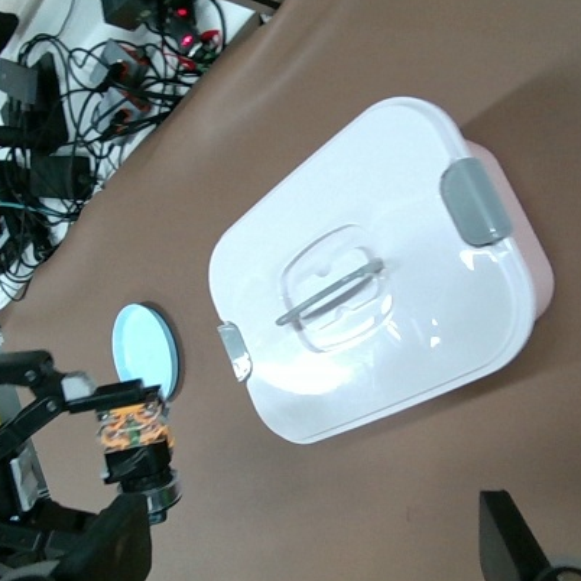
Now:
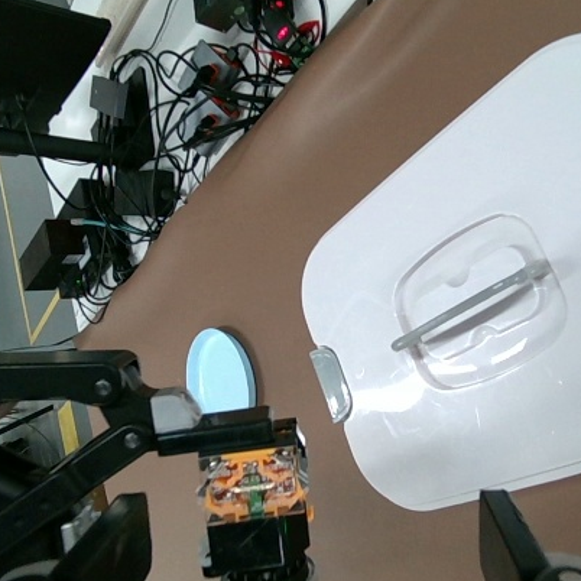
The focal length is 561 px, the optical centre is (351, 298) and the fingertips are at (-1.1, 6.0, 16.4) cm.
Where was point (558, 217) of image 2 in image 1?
[387, 229]
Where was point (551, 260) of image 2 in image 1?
[383, 259]
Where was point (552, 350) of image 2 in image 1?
[386, 323]
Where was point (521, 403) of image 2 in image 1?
[367, 361]
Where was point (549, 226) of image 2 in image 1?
[382, 234]
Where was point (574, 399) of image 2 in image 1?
[400, 357]
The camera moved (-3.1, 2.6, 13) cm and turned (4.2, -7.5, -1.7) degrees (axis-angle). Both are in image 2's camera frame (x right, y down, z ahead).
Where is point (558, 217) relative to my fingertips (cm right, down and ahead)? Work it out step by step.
Match in image 1: (387, 229)
Lens distortion: small
Without the rotation = (387, 229) rotated by (-4.2, 7.5, 1.7) degrees = (463, 272)
Parallax in x = 463 - 558 = -95 px
Pixels from centre = 463 - 351 = 112 px
Depth = (focal length × move right - pixels from centre × move ahead) / parallax = (561 × (-3.1) - 112 × 13) / (-95) = (-1739.1 - 1456) / (-95) = -3195.1 / (-95) = 33.6 cm
Right of the camera = (x - centre x) × depth / focal length = (558 - 351) × 33.6 / 561 = 12.4 cm
Down from the camera = (y - centre y) × depth / focal length = (217 - 298) × 33.6 / 561 = -4.9 cm
Offset = (right, down, depth) - fingertips = (12.4, -4.9, 33.6) - (-1.1, 6.0, 16.4) = (13.5, -10.9, 17.2) cm
Between the fingers? no
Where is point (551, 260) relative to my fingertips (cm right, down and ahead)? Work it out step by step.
Match in image 1: (383, 259)
Lens distortion: small
Without the rotation = (383, 259) rotated by (-4.2, 7.5, 1.7) degrees = (458, 302)
Parallax in x = 458 - 551 = -93 px
Pixels from centre = 458 - 351 = 107 px
Depth = (focal length × move right - pixels from centre × move ahead) / parallax = (561 × (-3.1) - 107 × 13) / (-93) = (-1739.1 - 1391) / (-93) = -3130.1 / (-93) = 33.7 cm
Right of the camera = (x - centre x) × depth / focal length = (551 - 351) × 33.7 / 561 = 12.0 cm
Down from the camera = (y - centre y) × depth / focal length = (260 - 298) × 33.7 / 561 = -2.3 cm
Offset = (right, down, depth) - fingertips = (12.0, -2.3, 33.7) - (-1.1, 6.0, 16.4) = (13.1, -8.3, 17.3) cm
Between the fingers? no
